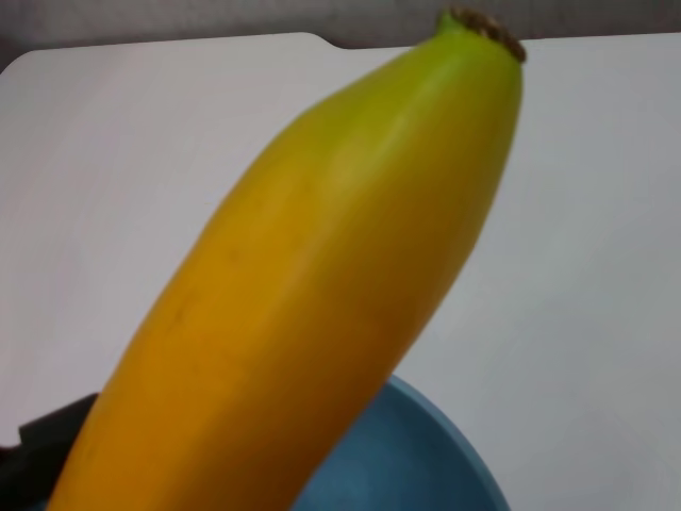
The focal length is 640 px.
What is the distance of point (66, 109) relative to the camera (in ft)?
1.944

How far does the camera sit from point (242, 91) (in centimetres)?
52.0

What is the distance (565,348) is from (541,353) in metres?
0.011

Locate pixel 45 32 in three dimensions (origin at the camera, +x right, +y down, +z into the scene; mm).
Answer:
(-313, -233, 674)

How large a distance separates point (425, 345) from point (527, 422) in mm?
64

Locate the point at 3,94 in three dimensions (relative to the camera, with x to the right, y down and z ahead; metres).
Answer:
(-0.345, -0.163, 0.652)

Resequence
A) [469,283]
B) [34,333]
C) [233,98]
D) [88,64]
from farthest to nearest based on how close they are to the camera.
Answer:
[88,64] > [233,98] > [34,333] > [469,283]

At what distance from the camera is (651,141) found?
1.191 ft

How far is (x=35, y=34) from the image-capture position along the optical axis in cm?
68.1

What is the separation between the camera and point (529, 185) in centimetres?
37.1

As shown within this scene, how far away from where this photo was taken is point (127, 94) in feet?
1.886

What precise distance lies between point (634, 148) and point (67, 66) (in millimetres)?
536

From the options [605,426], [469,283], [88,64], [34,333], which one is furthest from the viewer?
[88,64]

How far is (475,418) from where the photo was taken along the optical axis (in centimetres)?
29.8

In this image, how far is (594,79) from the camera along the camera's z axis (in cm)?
40.4

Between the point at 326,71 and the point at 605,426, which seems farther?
the point at 326,71

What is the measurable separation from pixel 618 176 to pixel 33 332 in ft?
1.210

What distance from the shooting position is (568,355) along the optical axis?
0.306m

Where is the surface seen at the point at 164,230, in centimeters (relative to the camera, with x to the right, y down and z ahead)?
(-12.7, -1.8, 44.7)

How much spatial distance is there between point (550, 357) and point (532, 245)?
0.067m

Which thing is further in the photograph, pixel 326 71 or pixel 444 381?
pixel 326 71

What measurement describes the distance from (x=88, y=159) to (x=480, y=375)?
0.378 m
